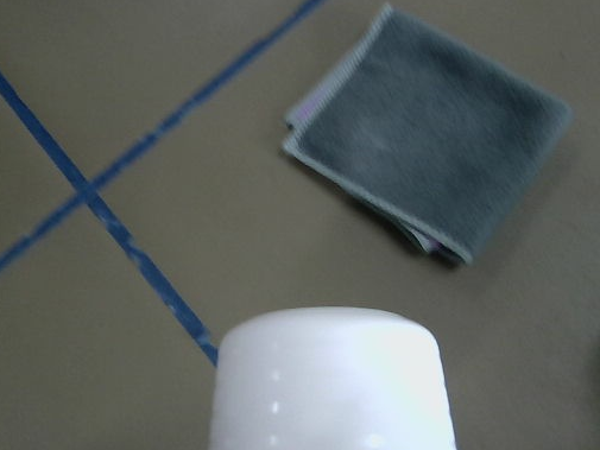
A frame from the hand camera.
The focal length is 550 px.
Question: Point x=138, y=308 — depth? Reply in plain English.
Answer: The camera sees point x=138, y=308 at a depth of 33.1cm.

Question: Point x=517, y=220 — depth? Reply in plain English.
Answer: The camera sees point x=517, y=220 at a depth of 32.6cm.

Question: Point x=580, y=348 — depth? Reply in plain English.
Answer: The camera sees point x=580, y=348 at a depth of 30.2cm.

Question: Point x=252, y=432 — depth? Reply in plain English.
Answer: The camera sees point x=252, y=432 at a depth of 10.7cm.

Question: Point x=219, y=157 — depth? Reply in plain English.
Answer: The camera sees point x=219, y=157 at a depth of 35.9cm.

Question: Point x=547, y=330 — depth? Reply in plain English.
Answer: The camera sees point x=547, y=330 at a depth of 30.6cm.

